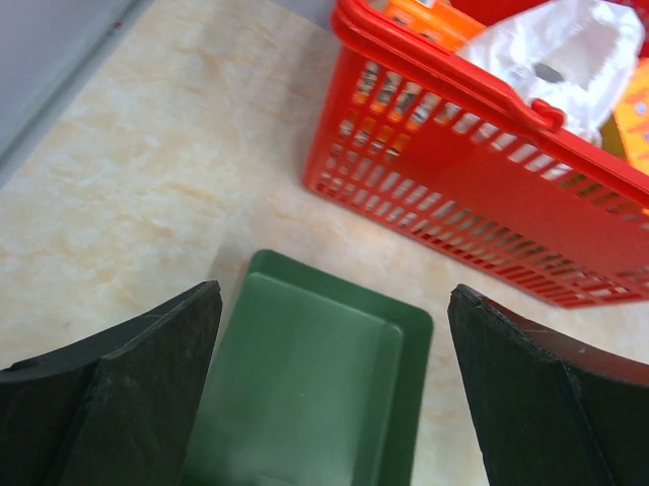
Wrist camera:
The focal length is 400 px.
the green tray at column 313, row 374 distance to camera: 37.6 centimetres
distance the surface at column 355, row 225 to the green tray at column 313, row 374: 17.1 centimetres
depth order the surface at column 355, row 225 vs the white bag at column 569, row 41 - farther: the surface at column 355, row 225
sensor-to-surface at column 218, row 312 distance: 15.1 centimetres
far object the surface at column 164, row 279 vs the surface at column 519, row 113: the surface at column 164, row 279
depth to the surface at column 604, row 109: 28.6 centimetres
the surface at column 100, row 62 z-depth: 43.0 centimetres
